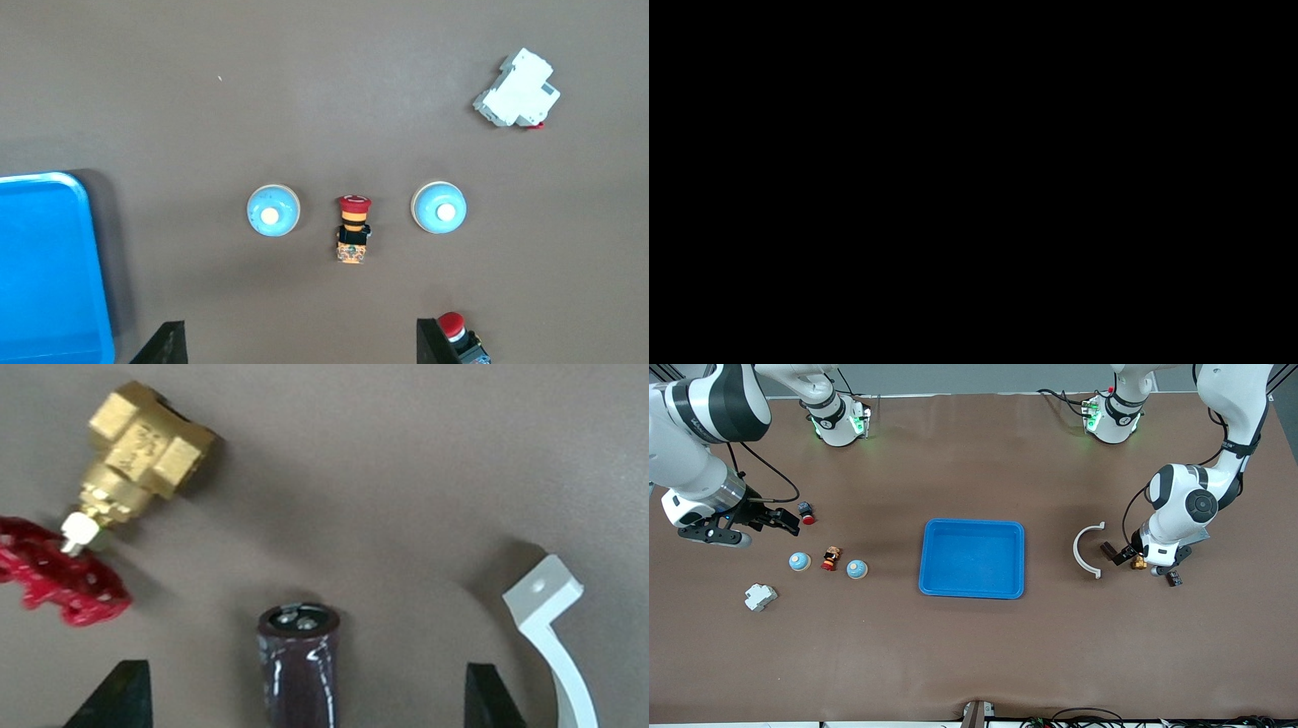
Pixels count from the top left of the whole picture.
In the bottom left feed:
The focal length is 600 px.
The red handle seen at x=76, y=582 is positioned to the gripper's left.
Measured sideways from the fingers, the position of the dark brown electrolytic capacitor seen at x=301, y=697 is 4 millimetres left.
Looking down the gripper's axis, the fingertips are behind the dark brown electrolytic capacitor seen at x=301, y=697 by 39 millimetres.
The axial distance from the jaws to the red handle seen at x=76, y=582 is 24 millimetres.
